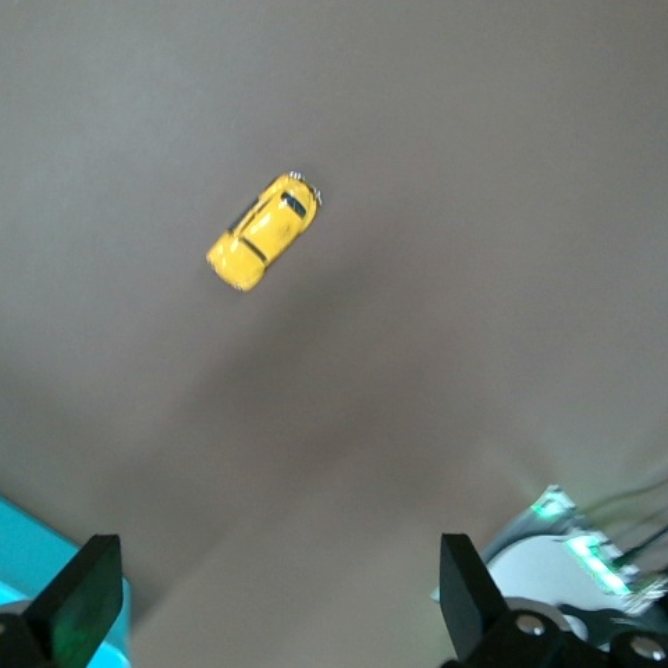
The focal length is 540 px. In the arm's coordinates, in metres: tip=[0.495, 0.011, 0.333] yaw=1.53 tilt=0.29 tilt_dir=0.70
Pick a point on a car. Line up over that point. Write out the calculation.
Car: pixel (266, 233)
Going straight down, the gripper lands at: (229, 300)
Gap right in the picture: about 0.032 m
Gap up in the picture: about 0.062 m
Picture right, in the arm's axes = (cos(yaw), sin(yaw)) = (cos(1.53), sin(1.53)) = (0.041, 0.999)
Picture up, in the arm's axes = (-sin(yaw), cos(yaw)) = (-0.999, 0.041)
Move = gap right * picture right + gap up * picture up = 0.032 * (0.041, 0.999) + 0.062 * (-0.999, 0.041) = (-0.061, 0.035) m
New position = tip + move = (0.495, 0.011) + (-0.061, 0.035) = (0.434, 0.046) m
Distance to move = sqrt((-0.061)^2 + 0.035^2) = 0.070 m
Lined up before the move (within 0.02 m)? 0.070 >= 0.02, so no
